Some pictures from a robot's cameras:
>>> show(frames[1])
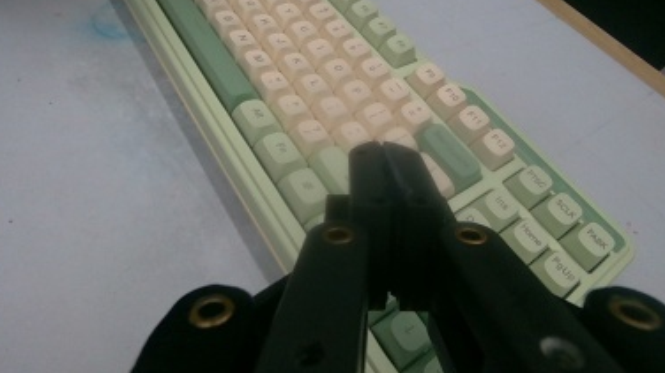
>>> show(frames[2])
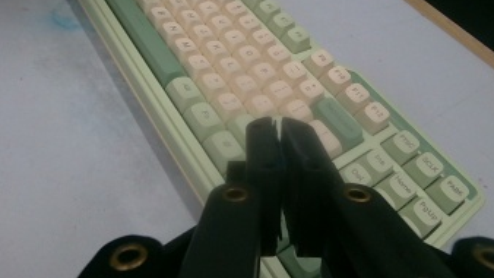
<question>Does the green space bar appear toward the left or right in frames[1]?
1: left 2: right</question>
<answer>1</answer>
